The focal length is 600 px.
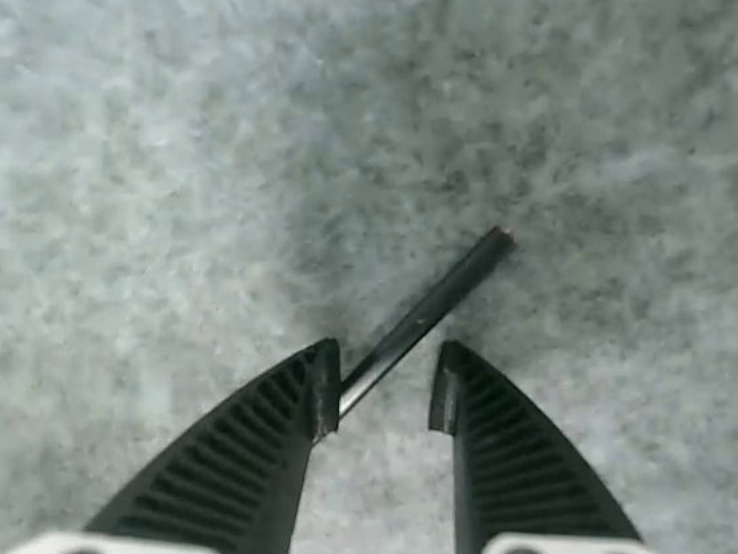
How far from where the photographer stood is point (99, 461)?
0.479 ft

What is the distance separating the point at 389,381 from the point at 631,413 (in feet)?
0.16

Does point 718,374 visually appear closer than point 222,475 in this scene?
No

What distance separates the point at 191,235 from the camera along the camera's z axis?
0.12 m

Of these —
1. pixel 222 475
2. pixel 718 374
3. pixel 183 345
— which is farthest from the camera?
pixel 183 345

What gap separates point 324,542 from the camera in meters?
0.14

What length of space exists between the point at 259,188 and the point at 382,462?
64mm

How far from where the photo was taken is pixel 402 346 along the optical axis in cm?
12.0

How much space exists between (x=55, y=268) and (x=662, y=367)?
0.13 m

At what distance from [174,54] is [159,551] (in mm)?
86

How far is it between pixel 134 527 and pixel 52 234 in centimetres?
7.5

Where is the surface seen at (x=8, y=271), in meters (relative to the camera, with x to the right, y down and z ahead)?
(-0.079, -0.001, 0.136)

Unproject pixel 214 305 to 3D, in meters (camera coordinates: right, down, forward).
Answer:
(-0.033, 0.006, 0.128)

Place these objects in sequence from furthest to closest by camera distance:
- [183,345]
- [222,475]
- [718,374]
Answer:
1. [183,345]
2. [718,374]
3. [222,475]

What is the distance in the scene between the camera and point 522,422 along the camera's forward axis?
9.9cm

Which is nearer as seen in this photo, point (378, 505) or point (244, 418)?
point (244, 418)

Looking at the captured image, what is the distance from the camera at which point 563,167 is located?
0.351 feet

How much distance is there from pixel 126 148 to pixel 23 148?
2.3 centimetres

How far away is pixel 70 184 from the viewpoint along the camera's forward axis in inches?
4.99

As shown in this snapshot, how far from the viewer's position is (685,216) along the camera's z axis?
105mm

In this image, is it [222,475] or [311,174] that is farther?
[311,174]

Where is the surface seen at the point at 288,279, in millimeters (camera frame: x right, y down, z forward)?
(-16, 1, 123)

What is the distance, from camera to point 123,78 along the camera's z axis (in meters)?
0.12
